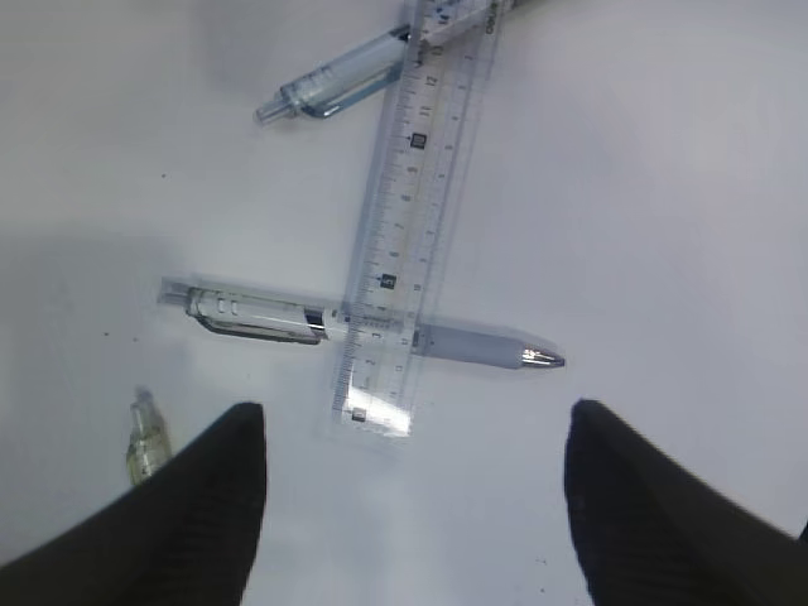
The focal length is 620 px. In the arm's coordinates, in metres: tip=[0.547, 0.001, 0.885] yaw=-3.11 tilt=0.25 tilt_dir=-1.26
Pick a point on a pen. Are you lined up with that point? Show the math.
Pen: at (225, 312)
Where the gripper would land: (432, 334)
Gap right in the image ≈ -0.075 m
Gap up in the image ≈ 0.007 m
Image right, in the arm's axes = (cos(yaw), sin(yaw)) = (cos(-3.11), sin(-3.11)) = (-1.000, -0.032)
Image up, in the arm's axes = (-sin(yaw), cos(yaw)) = (0.032, -1.000)
Move = gap right × image right + gap up × image up = -0.075 × (-1.000, -0.032) + 0.007 × (0.032, -1.000) = (0.075, -0.005) m
Target = tip + move = (0.547, 0.001) + (0.075, -0.005) = (0.622, -0.004) m
Length of the move = √(0.075² + (-0.005)²) = 0.075 m
Lined up (within 0.02 m)? 0.075 ≥ 0.02, so no
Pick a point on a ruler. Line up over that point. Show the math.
Ruler: at (431, 125)
Where the gripper would land: (432, 334)
Gap right in the image ≈ -0.002 m
Gap up in the image ≈ 0.073 m
Image right, in the arm's axes = (cos(yaw), sin(yaw)) = (cos(-3.11), sin(-3.11)) = (-1.000, -0.032)
Image up, in the arm's axes = (-sin(yaw), cos(yaw)) = (0.032, -1.000)
Move = gap right × image right + gap up × image up = -0.002 × (-1.000, -0.032) + 0.073 × (0.032, -1.000) = (0.004, -0.073) m
Target = tip + move = (0.547, 0.001) + (0.004, -0.073) = (0.551, -0.072) m
Length of the move = √(0.004² + (-0.073)²) = 0.073 m
Lined up to begin with (within 0.02 m)? 0.073 ≥ 0.02, so no
